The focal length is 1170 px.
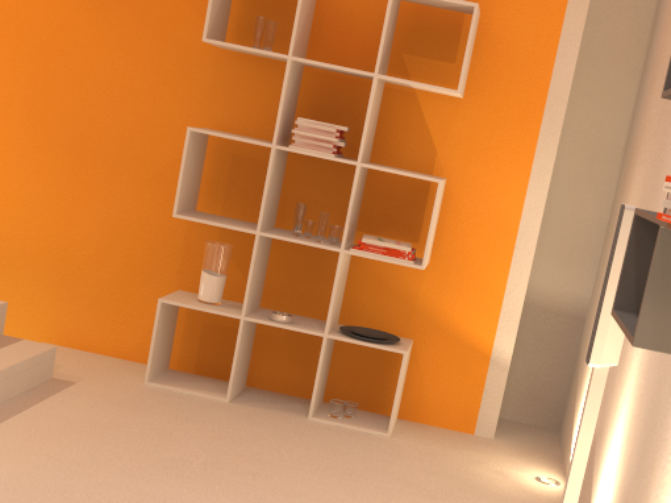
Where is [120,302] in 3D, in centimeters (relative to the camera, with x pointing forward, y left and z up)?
(594, 107, -26)

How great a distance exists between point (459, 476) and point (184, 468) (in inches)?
48.9

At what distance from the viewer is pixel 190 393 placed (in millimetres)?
5509

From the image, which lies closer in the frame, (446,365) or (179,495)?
(179,495)

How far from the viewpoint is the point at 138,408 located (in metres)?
5.11

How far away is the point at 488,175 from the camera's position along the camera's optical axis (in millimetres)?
5624

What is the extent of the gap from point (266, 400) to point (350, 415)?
423mm

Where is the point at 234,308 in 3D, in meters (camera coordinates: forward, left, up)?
(5.61, 0.48, -0.27)

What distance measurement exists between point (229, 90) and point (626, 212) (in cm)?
306

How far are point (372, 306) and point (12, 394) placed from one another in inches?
69.3

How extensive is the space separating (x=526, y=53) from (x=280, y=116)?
122cm

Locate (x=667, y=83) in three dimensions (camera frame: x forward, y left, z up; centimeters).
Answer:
(272, -78, 39)

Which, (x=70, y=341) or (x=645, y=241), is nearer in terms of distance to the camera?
(x=645, y=241)

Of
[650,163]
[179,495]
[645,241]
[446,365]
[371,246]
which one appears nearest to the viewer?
[645,241]

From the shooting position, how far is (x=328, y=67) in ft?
17.6

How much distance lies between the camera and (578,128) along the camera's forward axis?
19.8 feet

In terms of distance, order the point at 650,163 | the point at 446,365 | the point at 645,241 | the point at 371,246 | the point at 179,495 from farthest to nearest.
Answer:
the point at 446,365 → the point at 371,246 → the point at 650,163 → the point at 179,495 → the point at 645,241

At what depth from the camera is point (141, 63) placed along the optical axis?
19.1ft

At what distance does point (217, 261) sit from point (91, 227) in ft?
2.54

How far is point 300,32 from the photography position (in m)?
5.41

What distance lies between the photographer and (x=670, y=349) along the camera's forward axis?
2.30 metres

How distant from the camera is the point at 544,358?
20.2 ft

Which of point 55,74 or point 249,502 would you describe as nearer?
point 249,502
